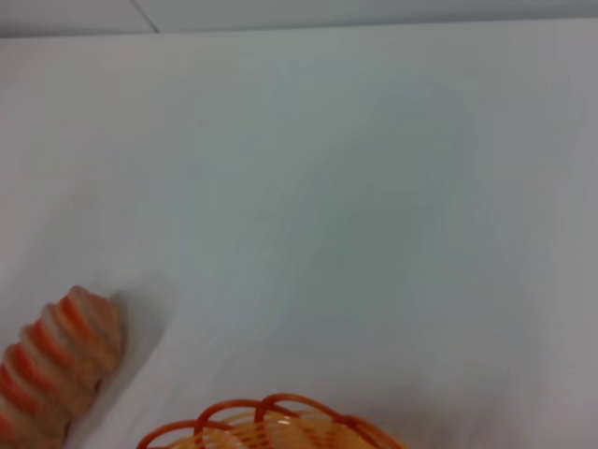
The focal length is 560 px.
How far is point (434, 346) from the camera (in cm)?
27.4
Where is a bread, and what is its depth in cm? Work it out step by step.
Pixel: (52, 371)
Edge pixels: (12, 345), (91, 400)
Span in pixels = sqrt((91 - 12)**2 + (400 - 345)**2) = 96 px
Actual span ~ 5.6 cm
Depth = focal length * actual span / span in pixels = 560 * 5.6 / 96 = 32.7 cm
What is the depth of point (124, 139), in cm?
47.2
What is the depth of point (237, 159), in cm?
40.1
